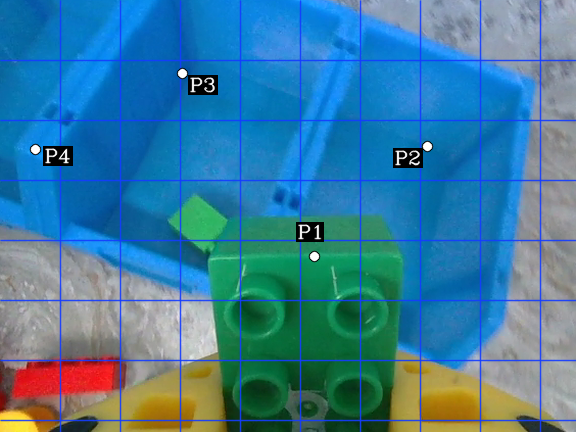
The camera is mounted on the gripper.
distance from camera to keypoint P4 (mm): 243
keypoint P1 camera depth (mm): 66
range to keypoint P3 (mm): 380
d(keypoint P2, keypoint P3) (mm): 253
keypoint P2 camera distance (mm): 406
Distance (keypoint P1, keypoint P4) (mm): 241
